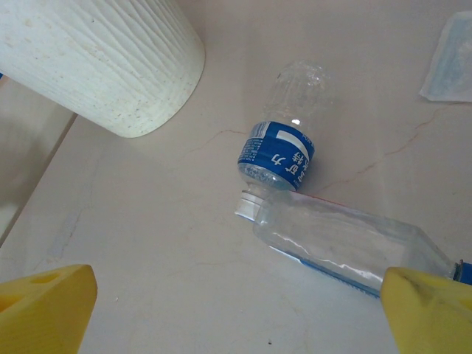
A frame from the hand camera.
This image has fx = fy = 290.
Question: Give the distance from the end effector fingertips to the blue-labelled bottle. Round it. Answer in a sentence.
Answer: The blue-labelled bottle is located 17cm from the end effector's fingertips.

